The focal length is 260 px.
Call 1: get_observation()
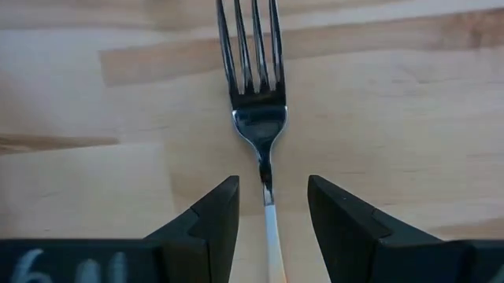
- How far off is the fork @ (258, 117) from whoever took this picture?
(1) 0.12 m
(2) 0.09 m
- (1)
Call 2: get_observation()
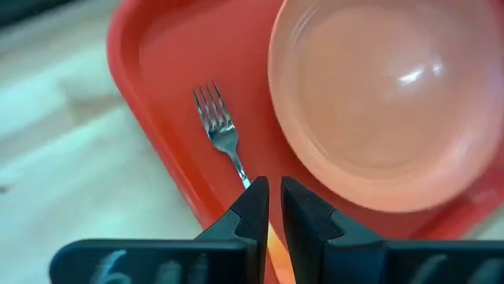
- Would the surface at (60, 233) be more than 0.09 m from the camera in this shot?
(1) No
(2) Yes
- (2)
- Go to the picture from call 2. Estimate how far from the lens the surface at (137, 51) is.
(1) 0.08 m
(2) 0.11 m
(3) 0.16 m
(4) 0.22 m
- (4)
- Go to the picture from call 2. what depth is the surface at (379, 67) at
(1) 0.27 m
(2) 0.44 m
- (1)
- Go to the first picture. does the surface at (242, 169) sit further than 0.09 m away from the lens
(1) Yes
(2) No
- (1)
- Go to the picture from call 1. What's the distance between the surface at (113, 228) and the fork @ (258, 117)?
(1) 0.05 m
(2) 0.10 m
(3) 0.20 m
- (2)
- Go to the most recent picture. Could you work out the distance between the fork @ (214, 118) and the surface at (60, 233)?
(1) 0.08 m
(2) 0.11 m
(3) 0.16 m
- (3)
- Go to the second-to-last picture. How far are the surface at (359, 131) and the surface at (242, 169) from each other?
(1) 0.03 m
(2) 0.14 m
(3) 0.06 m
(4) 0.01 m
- (3)
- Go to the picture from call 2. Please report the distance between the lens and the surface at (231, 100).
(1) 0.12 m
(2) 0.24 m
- (2)
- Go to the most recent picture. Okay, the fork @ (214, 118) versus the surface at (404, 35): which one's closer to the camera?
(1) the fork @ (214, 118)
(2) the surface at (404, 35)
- (1)
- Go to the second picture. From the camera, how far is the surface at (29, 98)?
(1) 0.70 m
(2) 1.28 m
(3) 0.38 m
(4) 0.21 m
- (4)
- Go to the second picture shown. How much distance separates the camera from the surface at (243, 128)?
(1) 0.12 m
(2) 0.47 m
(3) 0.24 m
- (3)
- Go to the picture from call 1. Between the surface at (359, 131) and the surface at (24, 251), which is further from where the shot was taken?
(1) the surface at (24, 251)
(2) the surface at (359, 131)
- (2)
